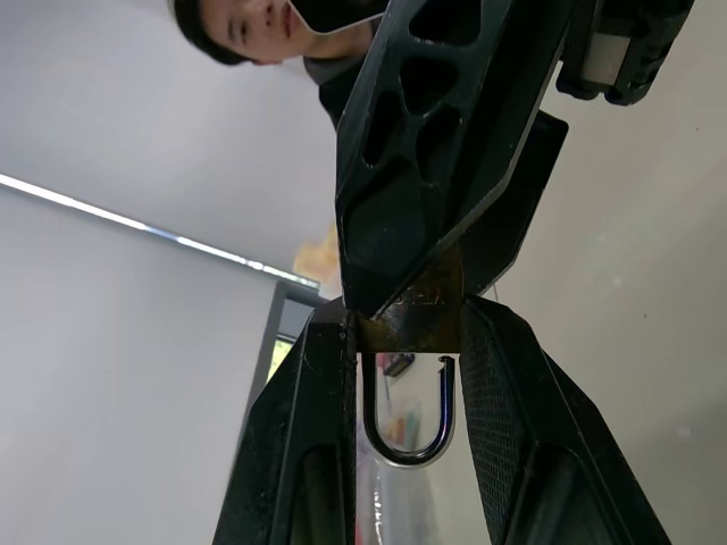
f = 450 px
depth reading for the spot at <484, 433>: 7.6 centimetres
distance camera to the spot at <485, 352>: 7.7 centimetres
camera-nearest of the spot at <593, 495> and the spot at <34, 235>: the spot at <593, 495>
